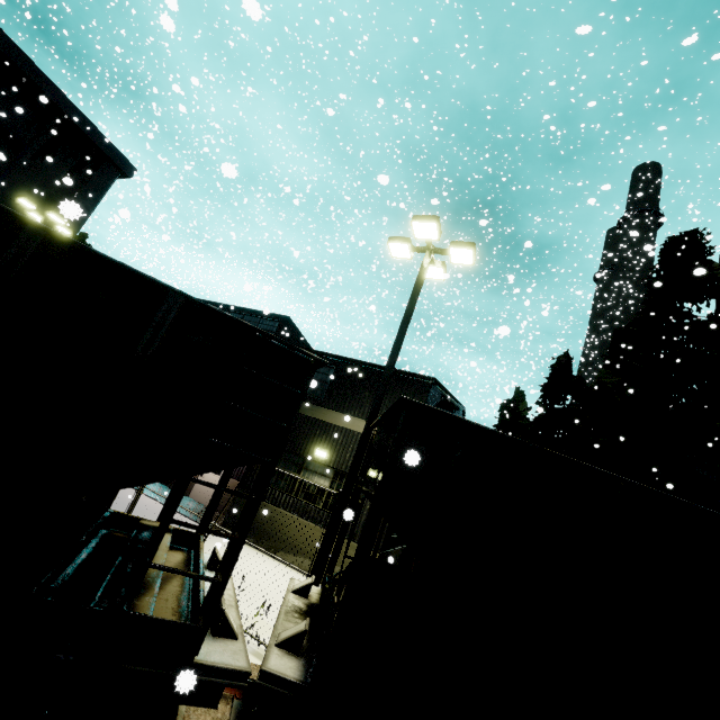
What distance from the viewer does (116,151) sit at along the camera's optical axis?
20.7 metres

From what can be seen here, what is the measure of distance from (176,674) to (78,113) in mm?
25744

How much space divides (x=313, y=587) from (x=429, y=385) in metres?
8.59

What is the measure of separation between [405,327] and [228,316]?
6.28 meters

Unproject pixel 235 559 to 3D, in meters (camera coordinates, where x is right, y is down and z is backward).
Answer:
(-1.13, 1.82, -3.28)

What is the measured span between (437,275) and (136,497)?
10.2 meters

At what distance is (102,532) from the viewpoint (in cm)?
496

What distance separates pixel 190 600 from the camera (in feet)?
13.2

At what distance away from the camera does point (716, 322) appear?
15641 millimetres

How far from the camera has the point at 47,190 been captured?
19109 mm

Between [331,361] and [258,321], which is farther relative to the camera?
[258,321]

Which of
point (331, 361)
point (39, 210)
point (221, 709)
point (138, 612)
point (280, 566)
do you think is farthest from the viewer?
point (39, 210)

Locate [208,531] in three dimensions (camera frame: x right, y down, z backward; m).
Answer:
(-1.29, 1.47, -3.08)

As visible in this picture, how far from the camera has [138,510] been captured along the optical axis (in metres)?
12.3

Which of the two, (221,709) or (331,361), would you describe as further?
(331,361)

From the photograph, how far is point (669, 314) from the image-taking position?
1700 cm

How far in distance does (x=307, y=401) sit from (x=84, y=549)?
1038 cm

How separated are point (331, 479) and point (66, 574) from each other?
9962 millimetres

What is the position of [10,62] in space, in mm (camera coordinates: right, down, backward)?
(-15889, -13535, -16375)

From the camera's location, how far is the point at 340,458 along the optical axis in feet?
43.4

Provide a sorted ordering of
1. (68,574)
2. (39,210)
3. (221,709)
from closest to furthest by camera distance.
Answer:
1. (68,574)
2. (221,709)
3. (39,210)

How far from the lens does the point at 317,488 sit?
13164mm

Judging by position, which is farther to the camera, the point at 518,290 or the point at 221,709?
the point at 518,290
